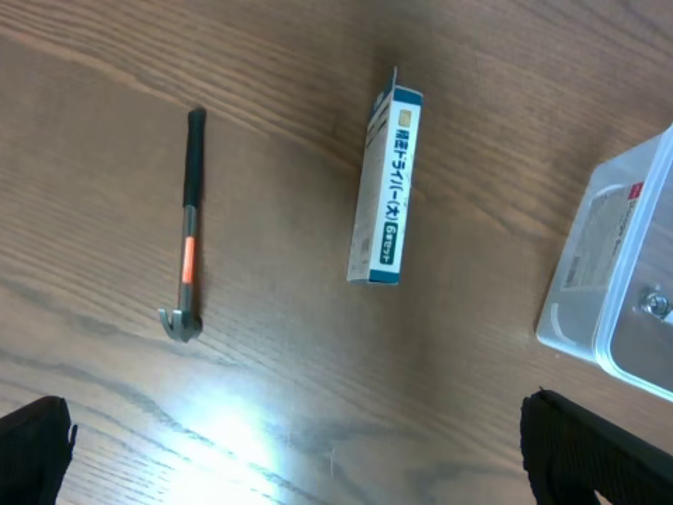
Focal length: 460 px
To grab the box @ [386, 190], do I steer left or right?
Right!
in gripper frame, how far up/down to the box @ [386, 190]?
You'd move 2.4 cm down.
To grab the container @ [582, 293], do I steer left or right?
Right!
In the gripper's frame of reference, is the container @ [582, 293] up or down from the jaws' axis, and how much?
You'd move 9.9 cm down.
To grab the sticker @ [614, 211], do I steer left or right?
Right!
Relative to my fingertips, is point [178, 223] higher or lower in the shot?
Point [178, 223] is higher in the shot.
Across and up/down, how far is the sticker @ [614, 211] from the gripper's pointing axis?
You'd move 23.3 cm right and 4.6 cm down.
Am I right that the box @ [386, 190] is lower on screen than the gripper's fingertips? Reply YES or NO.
NO.
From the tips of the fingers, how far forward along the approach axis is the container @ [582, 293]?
21.1 cm forward.
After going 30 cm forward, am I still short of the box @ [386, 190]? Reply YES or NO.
NO
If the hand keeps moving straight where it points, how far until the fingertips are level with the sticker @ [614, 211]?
Around 24.2 cm to go.
